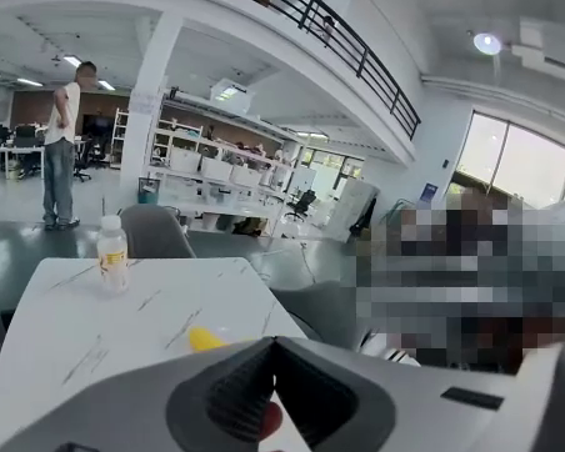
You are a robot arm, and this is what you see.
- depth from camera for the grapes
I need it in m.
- The camera can't see the grapes from here.
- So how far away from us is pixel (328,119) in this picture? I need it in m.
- 3.80 metres
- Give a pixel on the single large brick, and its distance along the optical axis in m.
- The camera can't see the single large brick from here.
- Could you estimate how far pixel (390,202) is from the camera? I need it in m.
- 4.20 metres
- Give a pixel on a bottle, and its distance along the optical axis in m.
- (114,254), 0.30 metres
